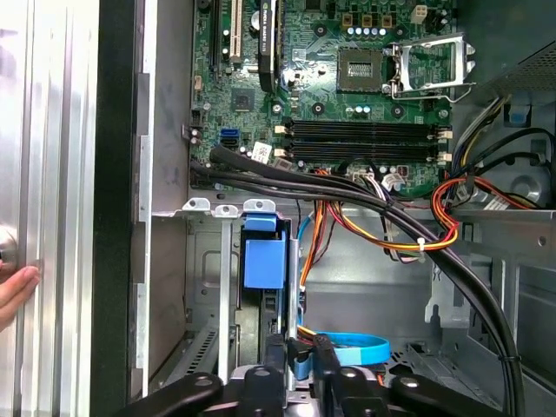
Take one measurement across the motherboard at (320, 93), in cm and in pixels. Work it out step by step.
Physical span ≈ 22.0 cm
Opposite edges: (192, 89), (429, 98)
Span in pixels = √((429 - 192)² + (98 - 89)²) = 237 px
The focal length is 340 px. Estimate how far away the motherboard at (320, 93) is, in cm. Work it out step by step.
Depth = focal length × physical span / span in pixels = 340 × 22.0 / 237 = 31.6 cm
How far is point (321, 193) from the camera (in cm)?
26.0
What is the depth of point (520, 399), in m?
0.20
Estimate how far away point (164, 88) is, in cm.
26.3
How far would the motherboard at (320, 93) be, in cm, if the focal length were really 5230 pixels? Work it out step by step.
Depth = focal length × physical span / span in pixels = 5230 × 22.0 / 237 = 485.5 cm
